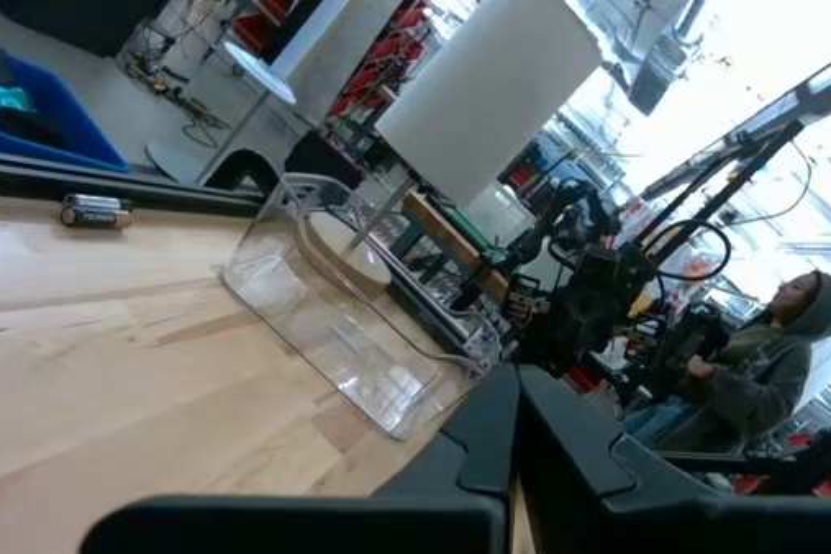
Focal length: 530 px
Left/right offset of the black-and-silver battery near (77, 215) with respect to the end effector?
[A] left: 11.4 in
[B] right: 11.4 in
A

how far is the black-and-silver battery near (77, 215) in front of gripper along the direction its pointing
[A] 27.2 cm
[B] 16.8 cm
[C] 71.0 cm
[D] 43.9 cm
A

